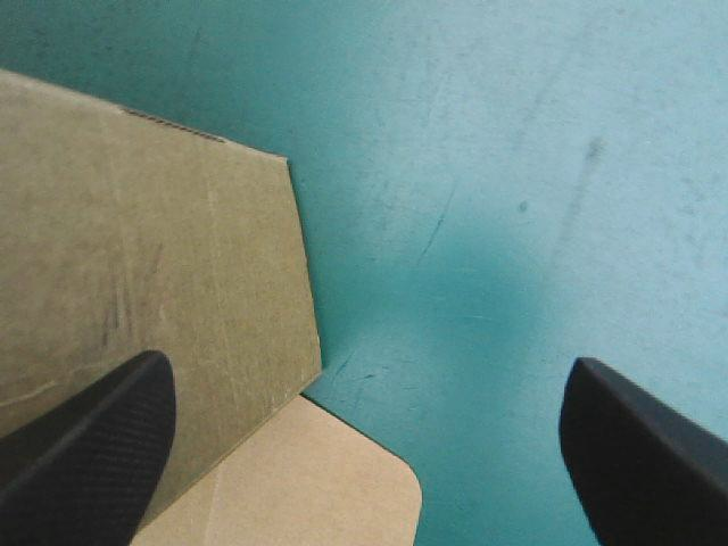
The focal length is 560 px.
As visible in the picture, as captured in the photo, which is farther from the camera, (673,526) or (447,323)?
(447,323)

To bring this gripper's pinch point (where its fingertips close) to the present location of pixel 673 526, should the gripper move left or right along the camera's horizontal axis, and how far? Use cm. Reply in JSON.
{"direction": "right", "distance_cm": 4.4}

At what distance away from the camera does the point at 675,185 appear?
0.787 ft

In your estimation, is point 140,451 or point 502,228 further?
point 502,228

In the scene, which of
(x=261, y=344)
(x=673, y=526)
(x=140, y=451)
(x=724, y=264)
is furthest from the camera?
(x=724, y=264)

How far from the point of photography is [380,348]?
0.265 m

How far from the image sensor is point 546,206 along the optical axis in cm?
24.9

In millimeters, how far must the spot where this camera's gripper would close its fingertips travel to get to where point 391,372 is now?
145

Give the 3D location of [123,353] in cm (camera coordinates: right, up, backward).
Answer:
(-5.2, -2.3, -12.4)

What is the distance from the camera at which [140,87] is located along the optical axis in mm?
282

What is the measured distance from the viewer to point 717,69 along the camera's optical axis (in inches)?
9.26

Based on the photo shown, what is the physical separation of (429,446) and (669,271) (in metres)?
0.131

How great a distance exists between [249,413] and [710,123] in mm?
216

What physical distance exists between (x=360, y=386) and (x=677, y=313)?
14.3cm

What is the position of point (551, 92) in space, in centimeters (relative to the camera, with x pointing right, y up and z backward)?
(8.2, 6.7, -24.7)

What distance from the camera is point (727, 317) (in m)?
0.238

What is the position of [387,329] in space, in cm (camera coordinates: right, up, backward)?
(1.1, -3.9, -26.4)

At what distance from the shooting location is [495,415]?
256mm

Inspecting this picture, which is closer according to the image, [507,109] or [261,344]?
[261,344]

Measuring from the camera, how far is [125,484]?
0.101m

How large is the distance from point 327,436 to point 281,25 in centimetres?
19.6

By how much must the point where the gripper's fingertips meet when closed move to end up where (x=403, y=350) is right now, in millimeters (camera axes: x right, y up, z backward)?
(18, -17, -141)

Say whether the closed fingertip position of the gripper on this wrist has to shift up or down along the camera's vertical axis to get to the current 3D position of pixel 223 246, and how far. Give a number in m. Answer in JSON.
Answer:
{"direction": "up", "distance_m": 0.032}

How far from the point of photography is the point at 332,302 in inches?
10.56

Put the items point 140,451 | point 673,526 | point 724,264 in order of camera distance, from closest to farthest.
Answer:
point 673,526 → point 140,451 → point 724,264

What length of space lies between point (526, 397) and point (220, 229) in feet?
0.517

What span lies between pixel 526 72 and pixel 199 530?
268mm
